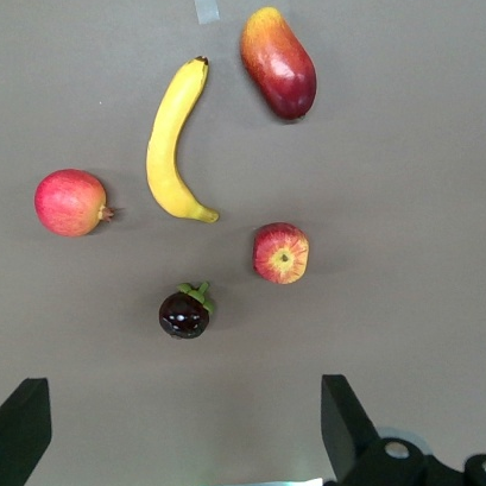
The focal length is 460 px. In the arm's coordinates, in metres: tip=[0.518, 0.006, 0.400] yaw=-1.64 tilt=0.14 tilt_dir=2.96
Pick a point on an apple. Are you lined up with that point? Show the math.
Apple: at (281, 244)
Going straight down, the gripper lands at: (213, 187)
Error right in the image ≈ 0.075 m
Error up in the image ≈ -0.056 m
Image right, in the arm's axes = (cos(yaw), sin(yaw)) = (cos(-1.64), sin(-1.64)) = (-0.069, -0.998)
Image up, in the arm's axes = (-sin(yaw), cos(yaw)) = (0.998, -0.069)
Move = error right × image right + error up × image up = 0.075 × (-0.069, -0.998) + (-0.056) × (0.998, -0.069) = (-0.061, -0.071) m
Goal = tip + move = (0.518, 0.006) + (-0.061, -0.071) = (0.457, -0.065) m
Length of the move = √((-0.061)² + (-0.071)²) = 0.094 m
Lined up (within 0.02 m)? 0.094 ≥ 0.02, so no
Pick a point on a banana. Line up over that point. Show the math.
Banana: at (170, 190)
Going straight down, the gripper lands at: (213, 187)
Error right in the image ≈ -0.048 m
Error up in the image ≈ 0.003 m
Image right, in the arm's axes = (cos(yaw), sin(yaw)) = (cos(-1.64), sin(-1.64)) = (-0.069, -0.998)
Image up, in the arm's axes = (-sin(yaw), cos(yaw)) = (0.998, -0.069)
Move = error right × image right + error up × image up = -0.048 × (-0.069, -0.998) + 0.003 × (0.998, -0.069) = (0.006, 0.048) m
Goal = tip + move = (0.518, 0.006) + (0.006, 0.048) = (0.524, 0.054) m
Length of the move = √(0.006² + 0.048²) = 0.048 m
Lined up to begin with (within 0.02 m)? 0.048 ≥ 0.02, so no
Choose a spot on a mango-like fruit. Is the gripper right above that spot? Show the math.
Mango-like fruit: at (276, 60)
Going straight down, the gripper lands at: (213, 187)
Error right in the image ≈ 0.070 m
Error up in the image ≈ 0.141 m
Image right, in the arm's axes = (cos(yaw), sin(yaw)) = (cos(-1.64), sin(-1.64)) = (-0.069, -0.998)
Image up, in the arm's axes = (-sin(yaw), cos(yaw)) = (0.998, -0.069)
Move = error right × image right + error up × image up = 0.070 × (-0.069, -0.998) + 0.141 × (0.998, -0.069) = (0.136, -0.080) m
Goal = tip + move = (0.518, 0.006) + (0.136, -0.080) = (0.654, -0.074) m
Length of the move = √(0.136² + (-0.080)²) = 0.158 m
Lined up (within 0.02 m)? 0.158 ≥ 0.02, so no
